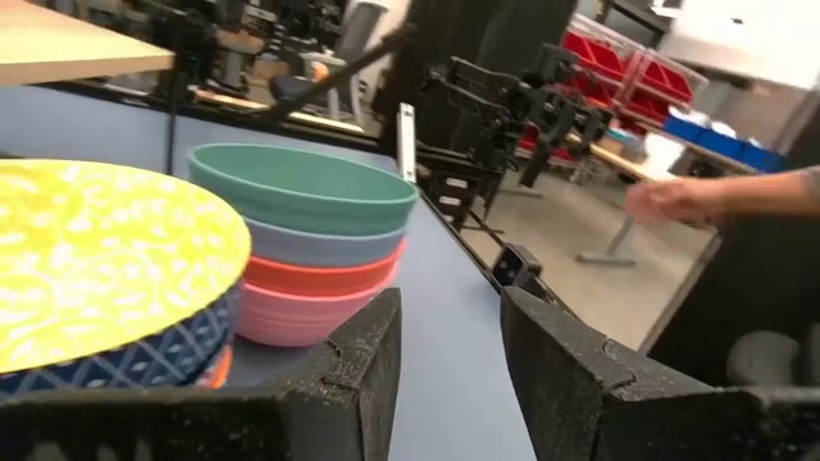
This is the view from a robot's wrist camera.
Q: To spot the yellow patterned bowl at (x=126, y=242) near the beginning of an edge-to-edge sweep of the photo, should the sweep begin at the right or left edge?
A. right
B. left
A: B
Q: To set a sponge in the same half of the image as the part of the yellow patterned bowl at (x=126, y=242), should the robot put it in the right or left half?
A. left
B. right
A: A
